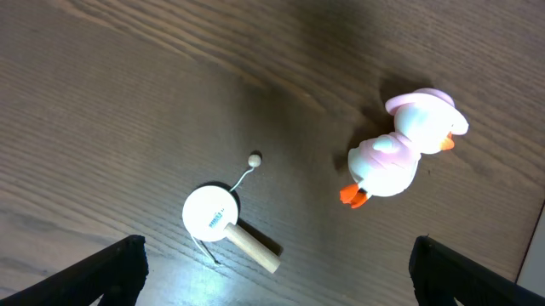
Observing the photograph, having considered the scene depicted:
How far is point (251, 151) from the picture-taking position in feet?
0.870

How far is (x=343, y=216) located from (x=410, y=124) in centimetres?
10.4

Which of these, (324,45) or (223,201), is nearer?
(223,201)

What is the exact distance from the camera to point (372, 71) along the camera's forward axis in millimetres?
276

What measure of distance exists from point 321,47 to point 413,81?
0.327 ft

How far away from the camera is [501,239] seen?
27.6cm

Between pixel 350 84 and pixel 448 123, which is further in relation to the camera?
pixel 350 84

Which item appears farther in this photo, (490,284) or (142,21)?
(142,21)

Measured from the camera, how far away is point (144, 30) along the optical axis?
265mm

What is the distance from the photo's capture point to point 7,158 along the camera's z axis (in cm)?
25.2

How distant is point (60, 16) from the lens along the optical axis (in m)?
0.261

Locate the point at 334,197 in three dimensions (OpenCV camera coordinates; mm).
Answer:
(58, 43, 268)

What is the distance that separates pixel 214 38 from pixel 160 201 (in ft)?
0.538

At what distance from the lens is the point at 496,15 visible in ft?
0.943

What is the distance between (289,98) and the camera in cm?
27.0

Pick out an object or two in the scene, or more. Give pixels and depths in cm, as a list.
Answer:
- small bead (254,159): 25.7 cm
- wooden handle (255,249): 24.7 cm

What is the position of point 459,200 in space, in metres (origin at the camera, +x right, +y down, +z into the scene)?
(0.186, 0.047, 0.276)

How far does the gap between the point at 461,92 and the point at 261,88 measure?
20.4 cm
